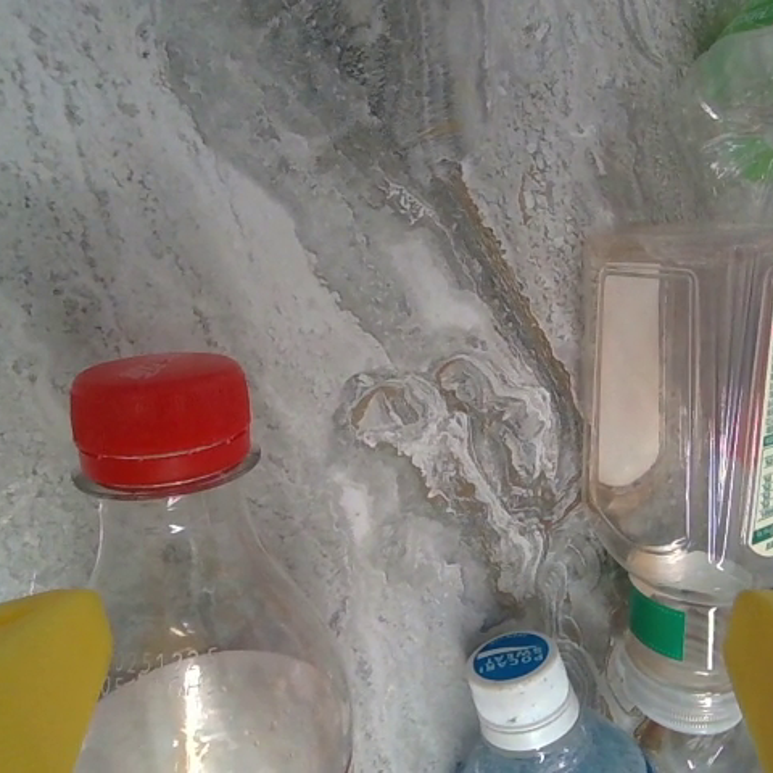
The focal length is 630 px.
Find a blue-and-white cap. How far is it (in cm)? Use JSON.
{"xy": [511, 661], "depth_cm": 19.2}
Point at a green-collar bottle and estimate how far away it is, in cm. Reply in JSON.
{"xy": [704, 467], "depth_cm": 16.5}
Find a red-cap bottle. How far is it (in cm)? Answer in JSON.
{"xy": [160, 422], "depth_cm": 10.1}
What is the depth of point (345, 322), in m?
0.16
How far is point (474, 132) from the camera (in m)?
0.17
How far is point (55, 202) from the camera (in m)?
0.13
